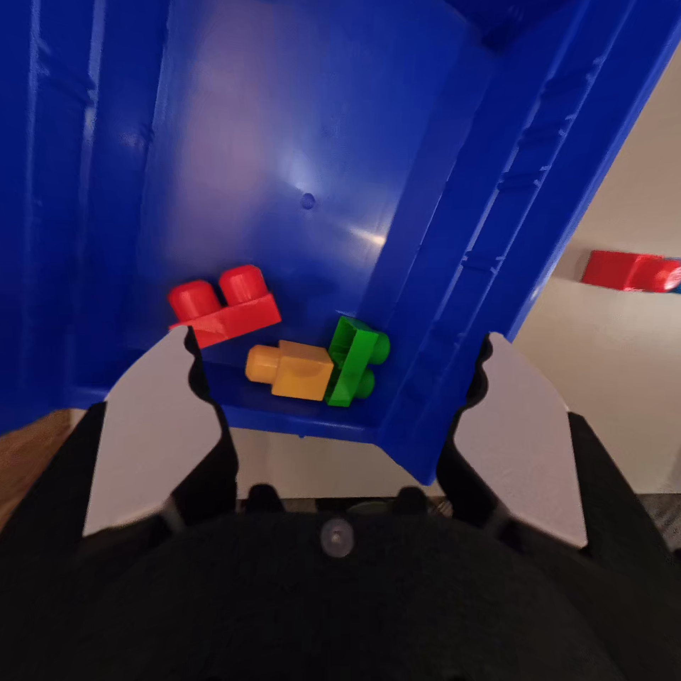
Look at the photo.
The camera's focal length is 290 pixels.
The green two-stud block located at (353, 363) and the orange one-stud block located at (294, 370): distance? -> Approximately 4.3 cm
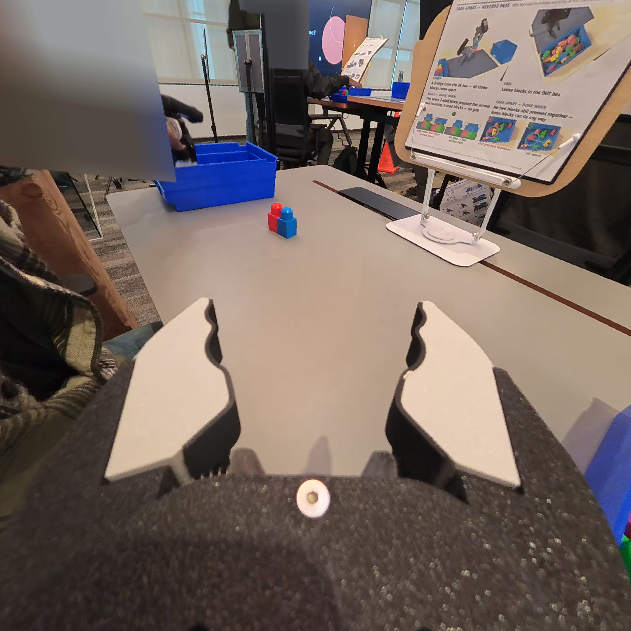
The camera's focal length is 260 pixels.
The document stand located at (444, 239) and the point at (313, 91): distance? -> Approximately 226.7 cm
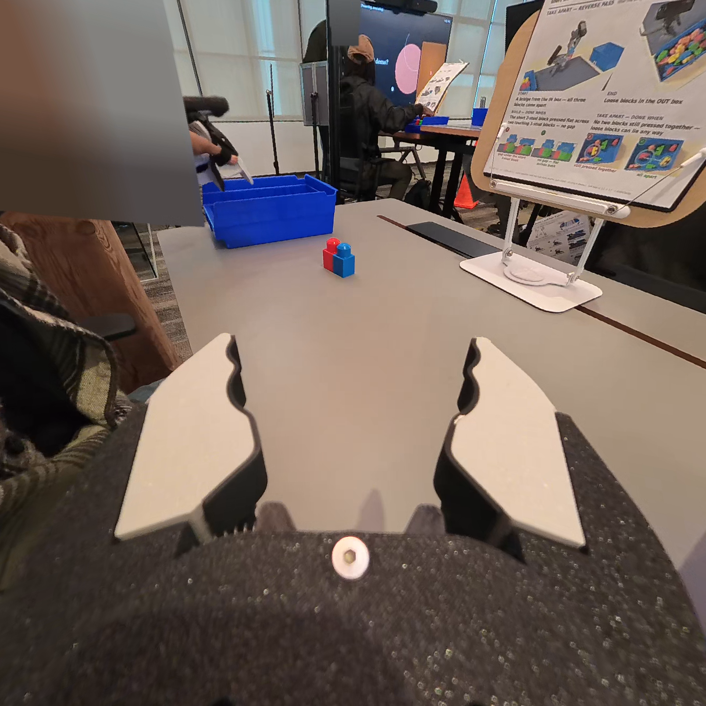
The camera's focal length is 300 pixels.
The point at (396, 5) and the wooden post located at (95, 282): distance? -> Approximately 489.1 cm
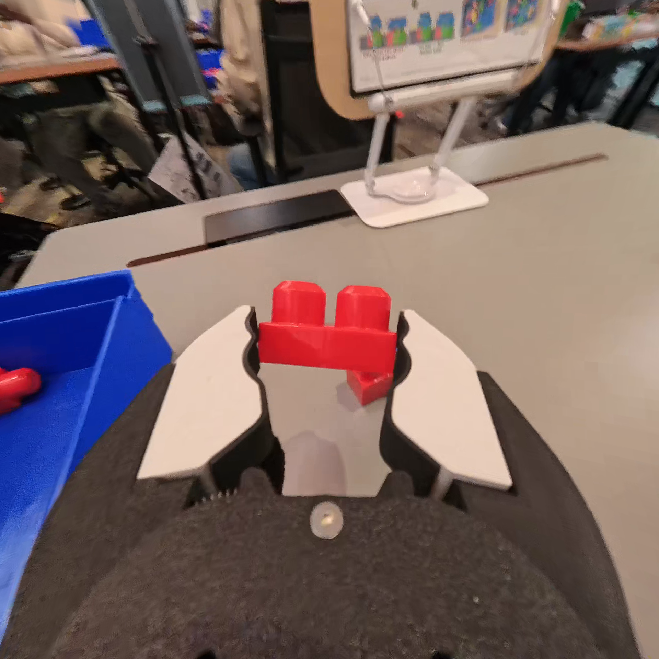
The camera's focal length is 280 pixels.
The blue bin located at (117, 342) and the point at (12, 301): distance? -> Approximately 12.3 cm
